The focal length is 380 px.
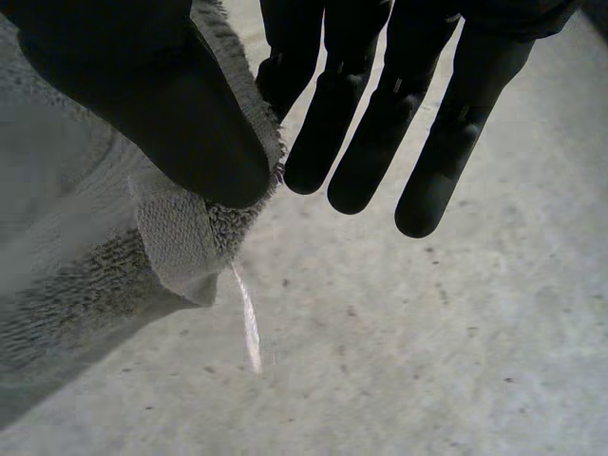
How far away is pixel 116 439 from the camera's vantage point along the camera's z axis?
0.43 m

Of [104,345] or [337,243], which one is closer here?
[104,345]

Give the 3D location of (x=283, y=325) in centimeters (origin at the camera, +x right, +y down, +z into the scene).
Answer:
(-2.4, 14.0, 52.4)

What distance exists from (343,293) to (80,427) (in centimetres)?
36.9

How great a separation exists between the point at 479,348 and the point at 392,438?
209 millimetres

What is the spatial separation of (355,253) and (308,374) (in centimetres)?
19.4

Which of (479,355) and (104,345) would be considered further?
(479,355)

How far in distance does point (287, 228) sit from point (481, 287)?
35.8 centimetres

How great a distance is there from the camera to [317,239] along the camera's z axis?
0.58m

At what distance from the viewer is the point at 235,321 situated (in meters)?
0.50

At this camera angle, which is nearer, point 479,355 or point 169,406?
point 169,406

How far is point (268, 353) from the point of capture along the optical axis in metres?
0.51

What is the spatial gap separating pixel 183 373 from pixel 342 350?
0.718 ft

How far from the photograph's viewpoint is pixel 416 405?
549mm

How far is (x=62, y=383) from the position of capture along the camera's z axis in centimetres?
42.4

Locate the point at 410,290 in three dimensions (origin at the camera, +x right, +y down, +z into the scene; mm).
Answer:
(177, 105, 602)

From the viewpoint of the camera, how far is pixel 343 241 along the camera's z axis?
588mm

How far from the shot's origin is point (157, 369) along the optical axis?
18.07 inches

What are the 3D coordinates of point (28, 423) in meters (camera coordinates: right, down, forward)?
(-0.296, 0.216, 0.404)

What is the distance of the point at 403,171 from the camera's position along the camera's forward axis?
66.4 centimetres

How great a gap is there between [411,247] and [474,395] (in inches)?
9.85
